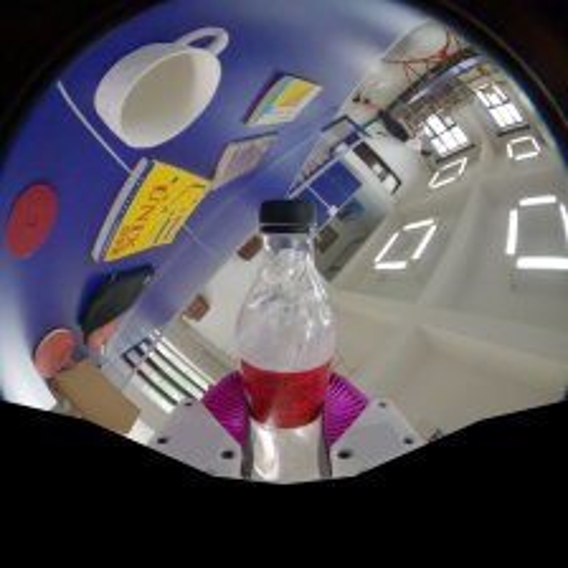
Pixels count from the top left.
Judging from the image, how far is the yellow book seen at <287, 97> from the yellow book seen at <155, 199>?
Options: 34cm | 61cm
34cm
